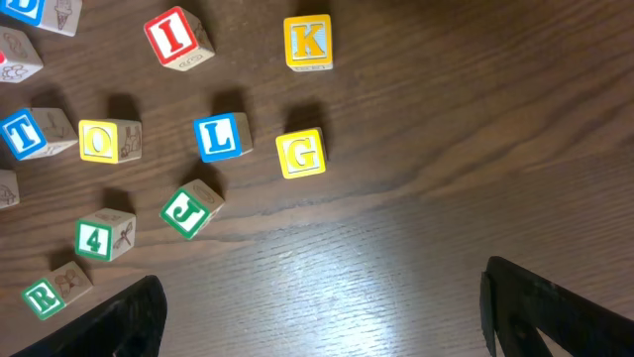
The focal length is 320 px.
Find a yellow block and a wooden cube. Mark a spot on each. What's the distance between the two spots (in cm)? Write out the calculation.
Yellow block: at (300, 144), depth ≈ 21.9 cm
Wooden cube: at (174, 31), depth ≈ 21.2 cm
Difference in the image plane ≈ 11.2 cm
Depth difference = 21.9 − 21.2 = 0.7 cm
Total distance = √(difference in the image plane² + depth difference²) = √(11.2² + 0.7²) = 11.2 cm
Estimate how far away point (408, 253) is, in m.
0.259
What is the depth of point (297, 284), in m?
0.273
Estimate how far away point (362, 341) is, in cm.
27.8
